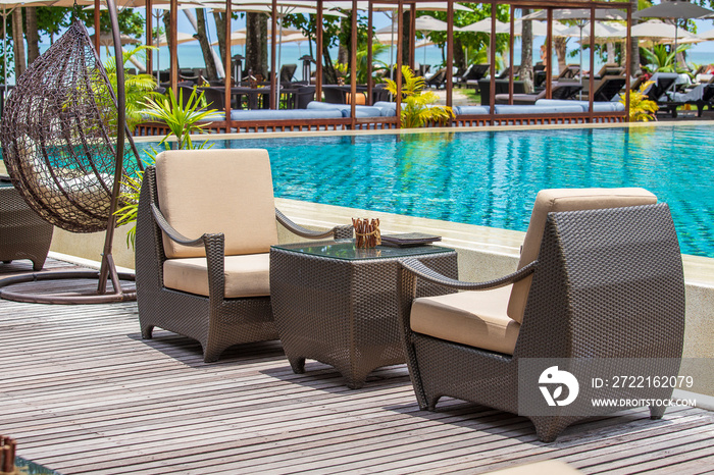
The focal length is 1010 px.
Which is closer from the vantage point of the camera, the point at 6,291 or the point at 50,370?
the point at 50,370

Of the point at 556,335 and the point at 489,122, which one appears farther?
the point at 489,122

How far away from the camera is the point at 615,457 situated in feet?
10.8

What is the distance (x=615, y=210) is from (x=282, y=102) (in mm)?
16817

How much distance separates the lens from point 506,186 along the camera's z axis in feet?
31.1

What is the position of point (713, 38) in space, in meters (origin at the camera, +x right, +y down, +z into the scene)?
(10.51, -5.88, 29.77)

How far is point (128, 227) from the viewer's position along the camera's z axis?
709 centimetres

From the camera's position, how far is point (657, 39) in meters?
34.0

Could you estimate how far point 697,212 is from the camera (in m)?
7.88

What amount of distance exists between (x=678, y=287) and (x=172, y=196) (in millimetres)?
2571

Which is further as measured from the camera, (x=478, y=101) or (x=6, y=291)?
(x=478, y=101)

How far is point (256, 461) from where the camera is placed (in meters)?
3.24

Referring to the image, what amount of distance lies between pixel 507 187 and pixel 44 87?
474cm

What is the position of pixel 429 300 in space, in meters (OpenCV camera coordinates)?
(0.27, 0.23, 3.75)

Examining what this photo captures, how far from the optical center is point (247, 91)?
52.3ft

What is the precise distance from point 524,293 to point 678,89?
79.6 ft

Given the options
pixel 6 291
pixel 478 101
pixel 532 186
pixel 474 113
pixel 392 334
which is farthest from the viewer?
pixel 478 101

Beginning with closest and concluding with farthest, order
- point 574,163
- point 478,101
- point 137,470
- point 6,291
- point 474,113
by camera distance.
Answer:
point 137,470, point 6,291, point 574,163, point 474,113, point 478,101

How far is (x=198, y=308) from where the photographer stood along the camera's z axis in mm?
4684

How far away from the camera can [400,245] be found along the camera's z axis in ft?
14.3

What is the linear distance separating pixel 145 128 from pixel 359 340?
11257 millimetres

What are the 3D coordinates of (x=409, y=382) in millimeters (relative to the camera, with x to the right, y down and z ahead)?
(222, 614, 4262)

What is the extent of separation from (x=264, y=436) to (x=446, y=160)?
8.35 meters
